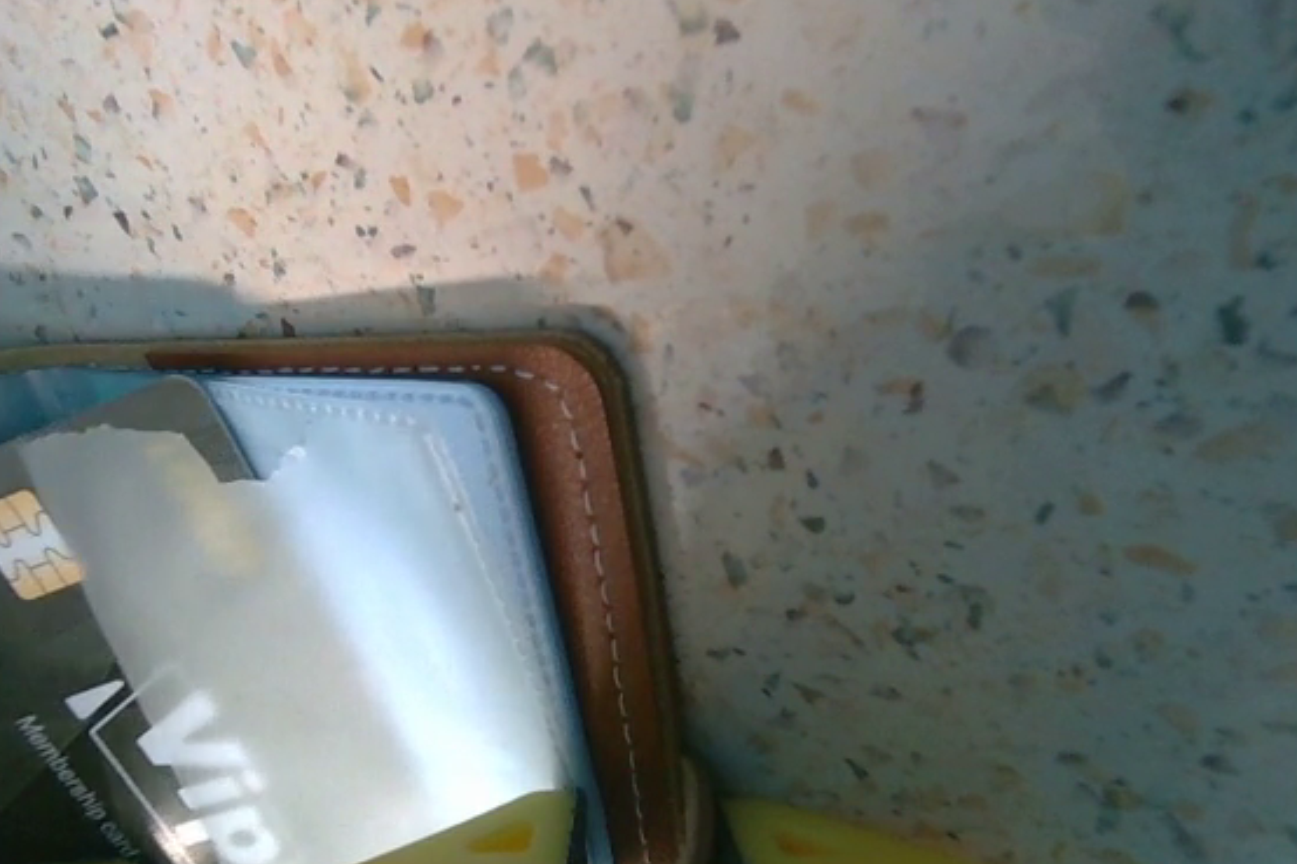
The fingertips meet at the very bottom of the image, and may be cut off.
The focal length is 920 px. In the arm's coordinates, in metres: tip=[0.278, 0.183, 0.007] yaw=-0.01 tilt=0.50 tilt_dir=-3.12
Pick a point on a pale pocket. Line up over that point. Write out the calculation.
Pale pocket: at (392, 605)
Going straight down, the gripper lands at: (656, 837)
Offset right in the image ≈ -0.027 m
Offset up in the image ≈ 0.023 m
Image right, in the arm's axes = (cos(yaw), sin(yaw)) = (cos(-0.01), sin(-0.01)) = (1.000, -0.010)
Image up, in the arm's axes = (-sin(yaw), cos(yaw)) = (0.010, 1.000)
Move = offset right * image right + offset up * image up = -0.027 * (1.000, -0.010) + 0.023 * (0.010, 1.000) = (-0.027, 0.023) m
Target = tip + move = (0.278, 0.183) + (-0.027, 0.023) = (0.251, 0.206) m
Length of the move = sqrt((-0.027)^2 + 0.023^2) = 0.035 m
Lined up before the move (within 0.02 m)? 0.035 >= 0.02, so no
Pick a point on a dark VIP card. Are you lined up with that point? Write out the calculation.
Dark VIP card: at (55, 631)
Going straight down, the gripper lands at: (656, 837)
Offset right in the image ≈ -0.068 m
Offset up in the image ≈ 0.014 m
Image right, in the arm's axes = (cos(yaw), sin(yaw)) = (cos(-0.01), sin(-0.01)) = (1.000, -0.010)
Image up, in the arm's axes = (-sin(yaw), cos(yaw)) = (0.010, 1.000)
Move = offset right * image right + offset up * image up = -0.068 * (1.000, -0.010) + 0.014 * (0.010, 1.000) = (-0.068, 0.015) m
Target = tip + move = (0.278, 0.183) + (-0.068, 0.015) = (0.210, 0.198) m
Length of the move = sqrt((-0.068)^2 + 0.015^2) = 0.070 m
Lined up (within 0.02 m)? 0.070 >= 0.02, so no
